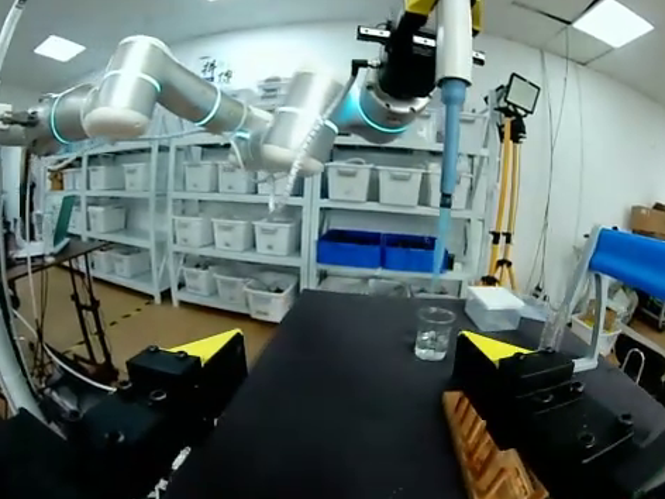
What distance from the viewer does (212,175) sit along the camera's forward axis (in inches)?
81.38

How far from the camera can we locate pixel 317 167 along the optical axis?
1.405ft

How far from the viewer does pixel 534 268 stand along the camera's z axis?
89.20 inches

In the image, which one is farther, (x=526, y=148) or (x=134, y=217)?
(x=134, y=217)

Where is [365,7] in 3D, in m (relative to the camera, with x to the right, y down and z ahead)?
(0.245, -2.051, 1.908)

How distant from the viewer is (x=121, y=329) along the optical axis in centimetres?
173.8

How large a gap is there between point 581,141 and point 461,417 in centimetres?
306.2

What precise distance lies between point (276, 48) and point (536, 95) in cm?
222.3

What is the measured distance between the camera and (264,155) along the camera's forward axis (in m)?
0.42

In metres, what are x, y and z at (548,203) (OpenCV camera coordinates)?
(1.945, -0.387, 2.145)

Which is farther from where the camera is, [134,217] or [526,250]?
[134,217]

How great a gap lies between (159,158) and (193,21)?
1.42 m

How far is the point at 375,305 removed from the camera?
74.1 centimetres

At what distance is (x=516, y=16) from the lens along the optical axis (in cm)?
150.9

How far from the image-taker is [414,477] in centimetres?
24.4

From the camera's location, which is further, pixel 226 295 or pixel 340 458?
pixel 226 295

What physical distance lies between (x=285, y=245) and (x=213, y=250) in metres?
0.57
